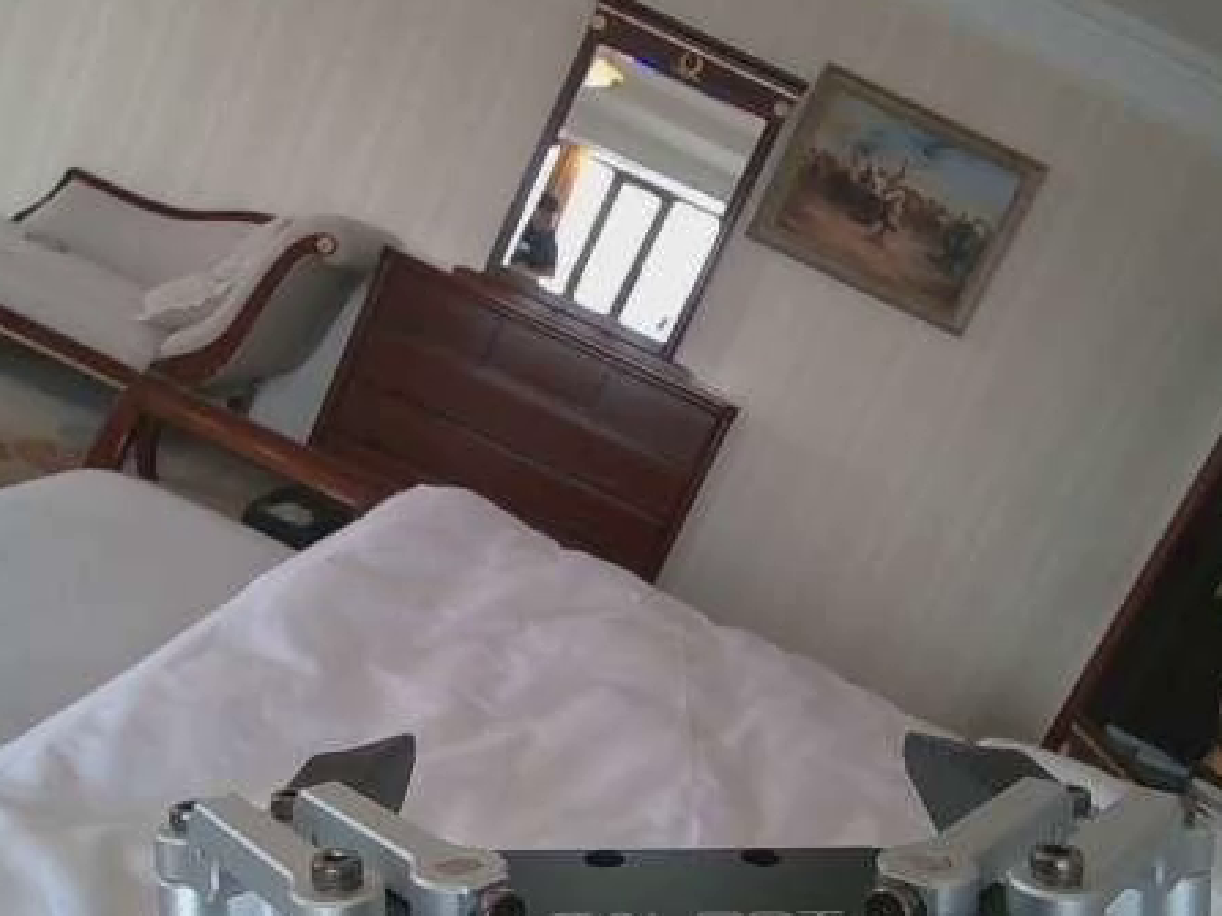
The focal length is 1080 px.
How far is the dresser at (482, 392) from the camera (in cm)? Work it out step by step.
Actual size ≈ 114.5 cm
Edge pixels: (351, 341), (700, 478)
Size in pixels = √((700 - 351)² + (478 - 341)²) = 375 px
Distance = focal length · actual size / size in pixels = 1080 · 114.5 / 375 = 329.8 cm
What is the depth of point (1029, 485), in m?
3.72
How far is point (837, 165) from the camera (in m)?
3.55
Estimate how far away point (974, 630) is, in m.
3.81
